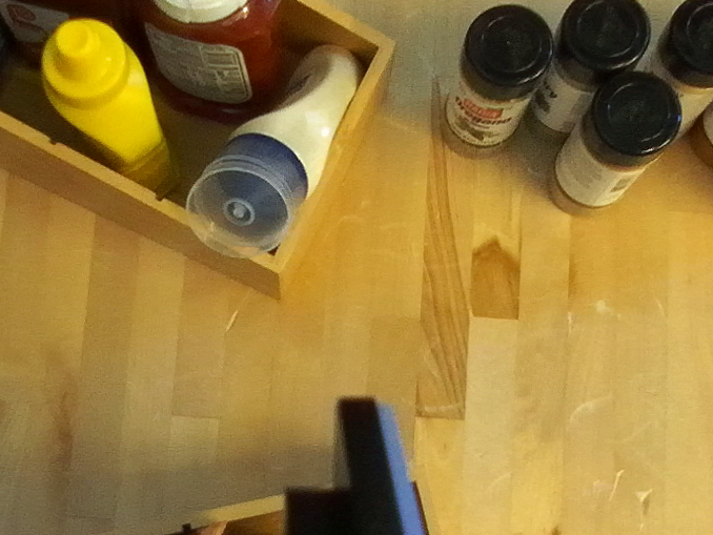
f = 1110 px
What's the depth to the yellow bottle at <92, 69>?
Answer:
Relative to the camera, the yellow bottle at <92, 69> sits at a depth of 20.3 in.
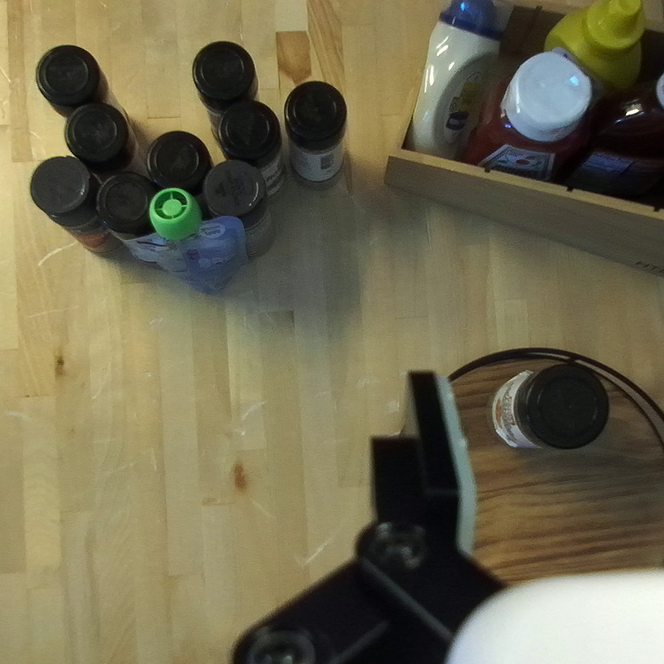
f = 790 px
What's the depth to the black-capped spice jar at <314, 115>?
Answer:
Relative to the camera, the black-capped spice jar at <314, 115> sits at a depth of 21.8 in.
